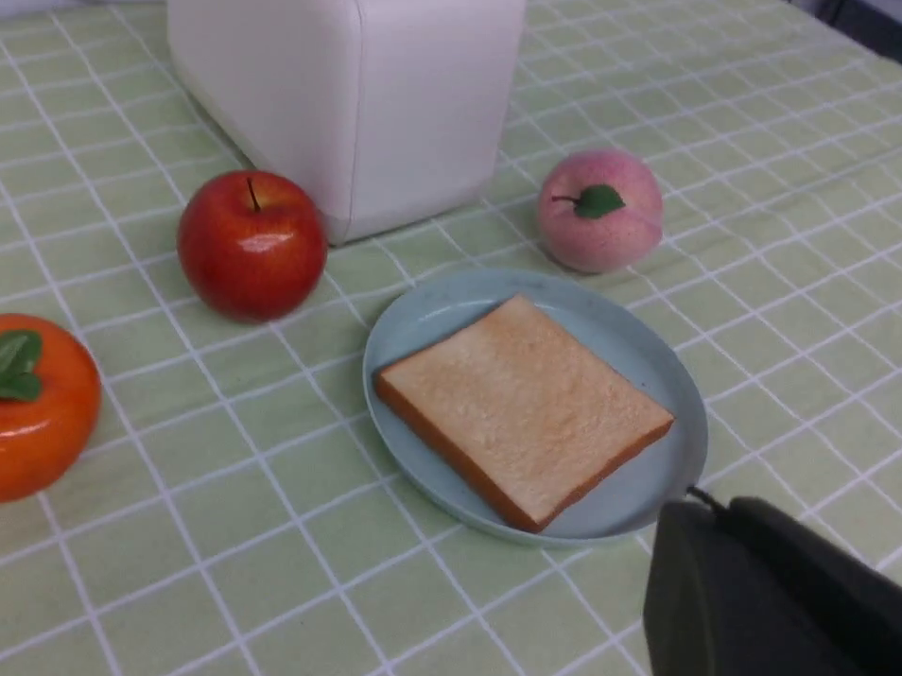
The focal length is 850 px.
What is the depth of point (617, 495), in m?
0.427
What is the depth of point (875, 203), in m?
0.680
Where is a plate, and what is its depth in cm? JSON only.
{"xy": [441, 305], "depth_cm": 50.1}
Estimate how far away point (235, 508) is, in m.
0.395
